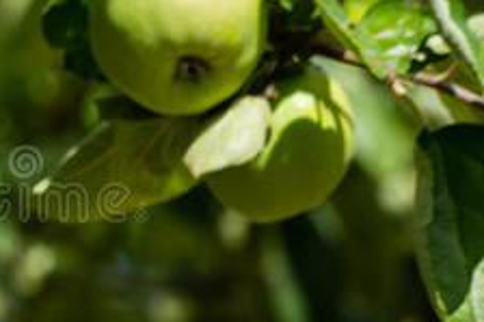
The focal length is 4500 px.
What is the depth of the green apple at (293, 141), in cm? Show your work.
Edges: (342, 87), (241, 216)
Real size ≈ 5.2 cm
Apparent size = √((342 - 241)² + (216 - 87)²) = 164 px
Depth = focal length · real size / apparent size = 4500 · 5.2 / 164 = 142.7 cm
